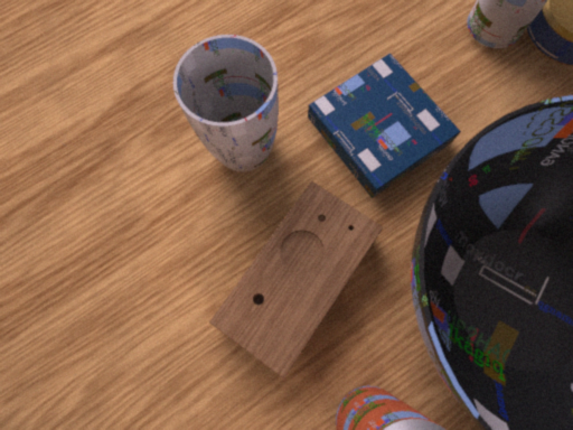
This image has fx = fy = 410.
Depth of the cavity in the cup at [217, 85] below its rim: 0.099 m
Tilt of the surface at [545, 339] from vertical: 90°
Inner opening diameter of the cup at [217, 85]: 0.066 m
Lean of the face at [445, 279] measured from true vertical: 45°
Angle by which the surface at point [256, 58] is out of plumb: 0°
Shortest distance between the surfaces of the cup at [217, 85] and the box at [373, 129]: 0.035 m
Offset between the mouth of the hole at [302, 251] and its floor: 0.004 m
